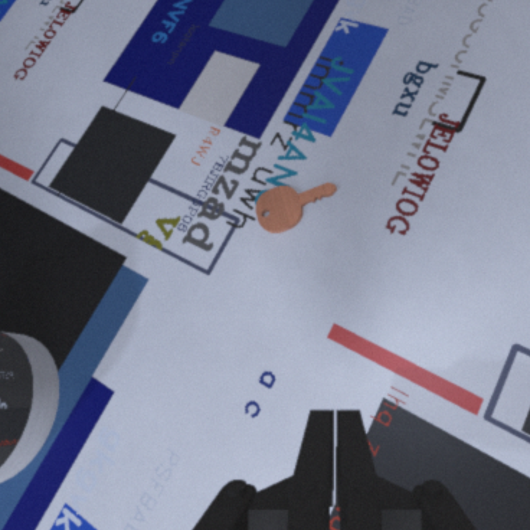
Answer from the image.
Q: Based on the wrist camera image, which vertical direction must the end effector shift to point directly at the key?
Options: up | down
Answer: up
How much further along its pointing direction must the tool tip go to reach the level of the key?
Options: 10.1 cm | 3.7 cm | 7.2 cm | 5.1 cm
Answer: 7.2 cm
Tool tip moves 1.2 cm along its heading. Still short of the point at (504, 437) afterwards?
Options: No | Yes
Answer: Yes
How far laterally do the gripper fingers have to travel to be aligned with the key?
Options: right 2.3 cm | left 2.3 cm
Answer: left 2.3 cm
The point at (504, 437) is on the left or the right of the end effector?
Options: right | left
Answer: right
